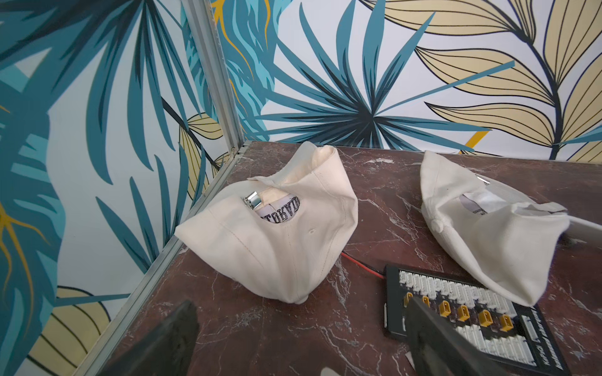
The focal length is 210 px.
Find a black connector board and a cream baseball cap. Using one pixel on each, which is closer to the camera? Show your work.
Black connector board: at (506, 329), depth ≈ 19.5 cm
Cream baseball cap: at (279, 257), depth ≈ 23.3 cm
Compare the depths: 19.5 < 23.3
Closer: black connector board
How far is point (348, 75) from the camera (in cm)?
39.7
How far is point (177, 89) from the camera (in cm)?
35.8
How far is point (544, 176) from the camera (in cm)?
35.7
